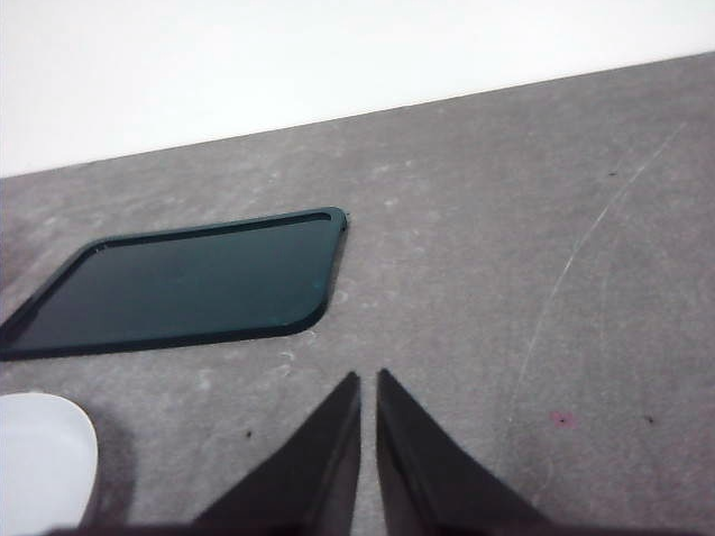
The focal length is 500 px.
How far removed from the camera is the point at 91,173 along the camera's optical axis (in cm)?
73.6

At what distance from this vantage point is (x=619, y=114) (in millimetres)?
519

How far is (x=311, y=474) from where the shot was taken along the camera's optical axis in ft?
0.255

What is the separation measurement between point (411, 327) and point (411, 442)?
23.1 cm

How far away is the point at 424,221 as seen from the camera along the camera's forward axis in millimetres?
422

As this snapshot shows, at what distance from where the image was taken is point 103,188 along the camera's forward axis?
2.183 ft

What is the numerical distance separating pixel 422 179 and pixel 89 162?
0.563 metres

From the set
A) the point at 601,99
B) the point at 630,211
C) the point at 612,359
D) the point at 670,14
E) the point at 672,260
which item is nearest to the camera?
the point at 612,359

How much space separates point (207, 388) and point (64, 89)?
61.5 cm

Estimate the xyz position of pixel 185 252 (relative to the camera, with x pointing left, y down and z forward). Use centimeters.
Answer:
(15.6, -1.4, 46.2)

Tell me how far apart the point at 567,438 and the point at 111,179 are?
65.9 cm

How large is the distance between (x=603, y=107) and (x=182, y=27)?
0.524 m

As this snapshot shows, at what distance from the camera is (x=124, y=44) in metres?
0.680

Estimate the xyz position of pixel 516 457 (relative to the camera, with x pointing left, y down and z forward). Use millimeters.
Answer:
(-72, 86, 228)

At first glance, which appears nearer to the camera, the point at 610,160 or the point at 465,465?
the point at 465,465

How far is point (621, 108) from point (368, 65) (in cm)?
31.2

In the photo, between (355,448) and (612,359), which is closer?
(355,448)

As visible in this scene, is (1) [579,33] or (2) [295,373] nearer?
(2) [295,373]

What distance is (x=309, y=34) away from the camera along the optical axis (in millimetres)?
652

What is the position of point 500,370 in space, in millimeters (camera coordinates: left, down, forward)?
(-77, 55, 273)

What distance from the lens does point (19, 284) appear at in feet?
1.582

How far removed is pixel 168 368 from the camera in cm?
33.5

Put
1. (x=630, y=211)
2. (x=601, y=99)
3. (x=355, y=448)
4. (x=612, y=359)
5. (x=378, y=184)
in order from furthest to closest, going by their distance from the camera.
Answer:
(x=601, y=99) → (x=378, y=184) → (x=630, y=211) → (x=612, y=359) → (x=355, y=448)
